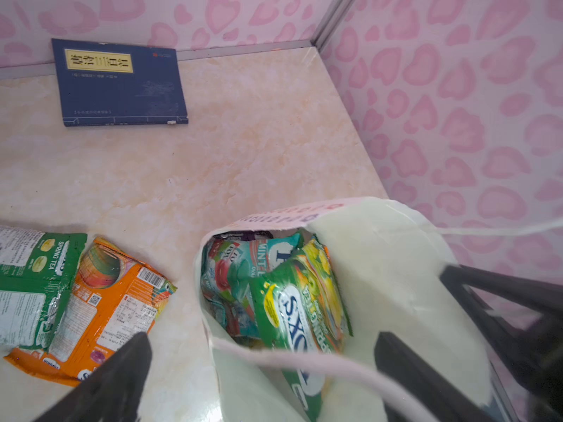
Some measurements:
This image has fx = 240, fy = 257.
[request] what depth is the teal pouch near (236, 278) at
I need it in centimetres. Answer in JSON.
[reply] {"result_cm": 27.9}
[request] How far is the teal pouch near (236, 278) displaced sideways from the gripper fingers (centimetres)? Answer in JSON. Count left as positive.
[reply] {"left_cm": 2.7}
